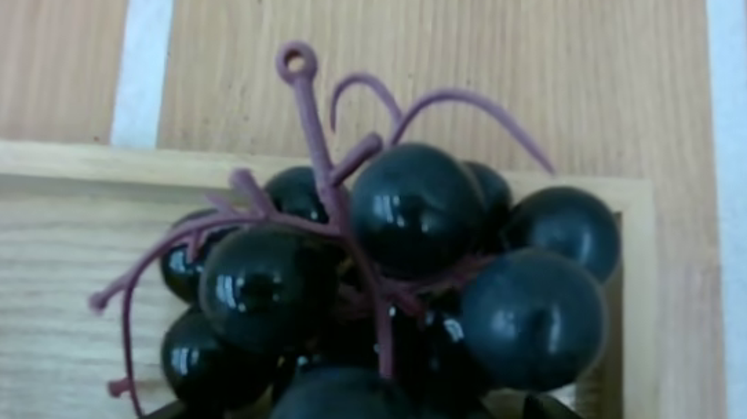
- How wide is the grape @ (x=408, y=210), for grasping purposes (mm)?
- around 20 mm
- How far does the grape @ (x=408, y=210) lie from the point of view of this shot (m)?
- around 0.076 m
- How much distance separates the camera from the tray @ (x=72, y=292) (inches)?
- around 5.0 in
